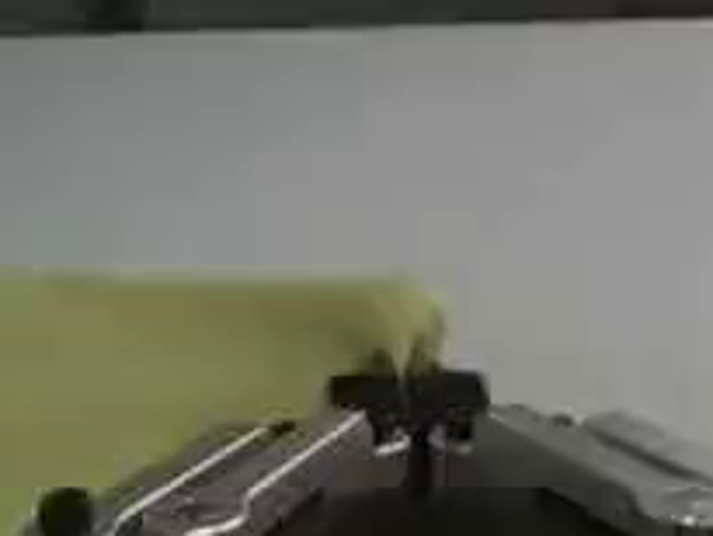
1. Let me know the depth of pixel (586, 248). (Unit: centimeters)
35.7 cm
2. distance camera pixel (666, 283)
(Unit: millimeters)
333 mm
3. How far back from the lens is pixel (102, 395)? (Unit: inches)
12.4 in
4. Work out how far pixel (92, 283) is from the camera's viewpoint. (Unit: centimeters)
36.5 cm
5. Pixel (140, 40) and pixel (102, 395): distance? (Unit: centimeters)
34.4 cm
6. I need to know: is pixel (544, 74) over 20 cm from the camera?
Yep
